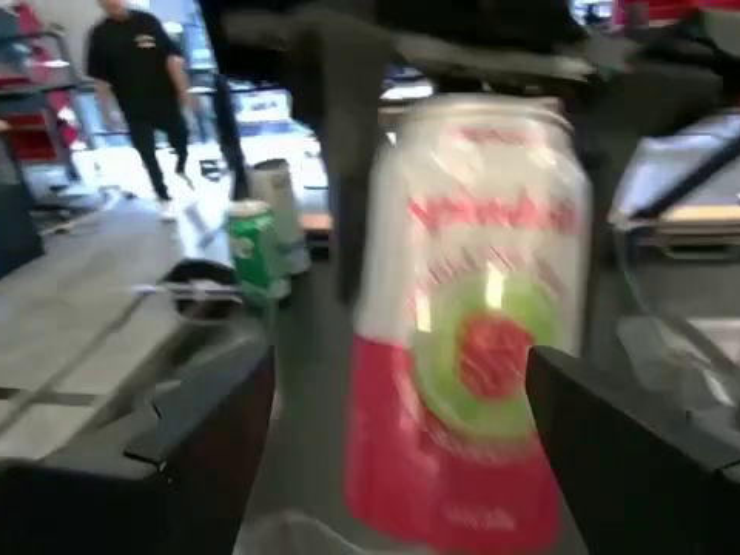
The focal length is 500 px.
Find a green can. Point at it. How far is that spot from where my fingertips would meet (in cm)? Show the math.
Where the fingertips would meet: pixel (404, 369), depth ≈ 11.0 cm
Green can: pixel (262, 278), depth ≈ 61.3 cm
Forward = object depth - fingertip depth = 61.3 - 11.0 = 50.3 cm
Right of the fingertips ≈ -12.7 cm
Down from the fingertips ≈ -2.4 cm
Straight-line distance = √(forward² + right² + down²) = √(50.3² + (-12.7)² + (-2.4)²) = 51.9 cm
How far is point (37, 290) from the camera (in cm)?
275.3
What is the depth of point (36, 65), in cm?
364.4
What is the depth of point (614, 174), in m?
0.159
